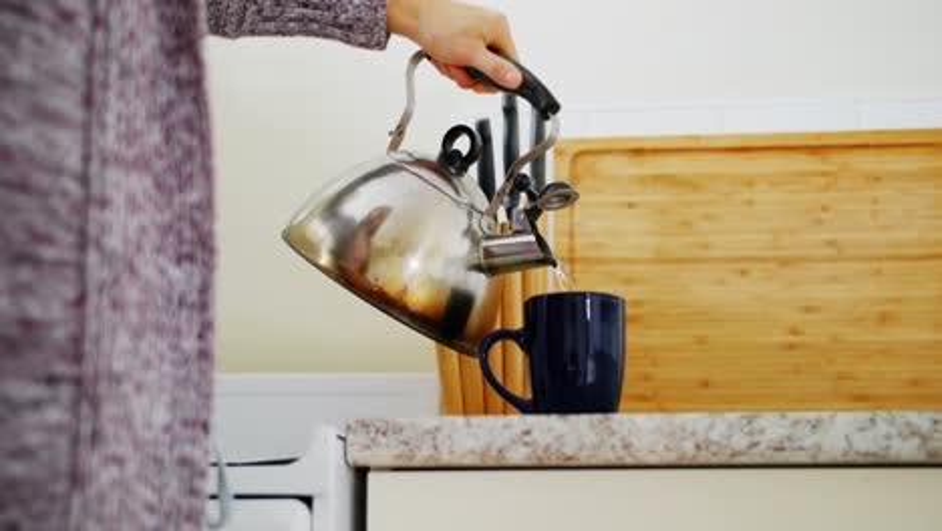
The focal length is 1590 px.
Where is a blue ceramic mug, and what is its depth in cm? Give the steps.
Position in the image: (566, 352)
Opposite edges: (500, 395), (622, 316)
Apparent size = sqrt((622 - 500)^2 + (395 - 316)^2) = 145 px
True size ≈ 12.1 cm
Depth = focal length * true size / apparent size = 1590 * 12.1 / 145 = 132.7 cm
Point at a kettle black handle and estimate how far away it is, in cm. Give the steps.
Position in the image: (524, 89)
Opposite edges: (469, 67), (560, 107)
Apparent size = sqrt((560 - 469)^2 + (107 - 67)^2) = 99 px
True size ≈ 8.1 cm
Depth = focal length * true size / apparent size = 1590 * 8.1 / 99 = 130.1 cm
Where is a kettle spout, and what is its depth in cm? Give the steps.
Position in the image: (516, 252)
Opposite edges: (482, 256), (552, 252)
Apparent size = sqrt((552 - 482)^2 + (256 - 252)^2) = 70 px
True size ≈ 5.9 cm
Depth = focal length * true size / apparent size = 1590 * 5.9 / 70 = 134.0 cm
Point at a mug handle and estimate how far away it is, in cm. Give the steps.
Position in the image: (488, 367)
Opposite edges: (492, 332), (520, 411)
Apparent size = sqrt((520 - 492)^2 + (411 - 332)^2) = 84 px
True size ≈ 7.1 cm
Depth = focal length * true size / apparent size = 1590 * 7.1 / 84 = 134.4 cm
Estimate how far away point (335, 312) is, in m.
1.750
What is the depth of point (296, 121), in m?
1.793
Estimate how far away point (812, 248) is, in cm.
168.6
